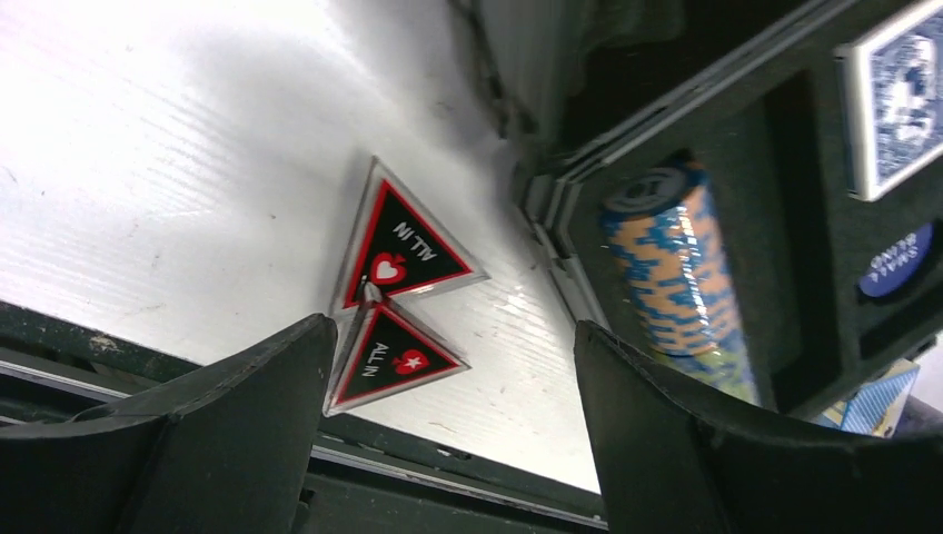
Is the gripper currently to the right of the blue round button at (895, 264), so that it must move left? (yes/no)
No
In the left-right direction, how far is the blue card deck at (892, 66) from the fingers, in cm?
Right by 15.4 centimeters
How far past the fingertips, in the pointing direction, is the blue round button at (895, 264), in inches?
3.4 inches
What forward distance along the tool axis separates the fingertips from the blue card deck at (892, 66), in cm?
8.3 centimeters
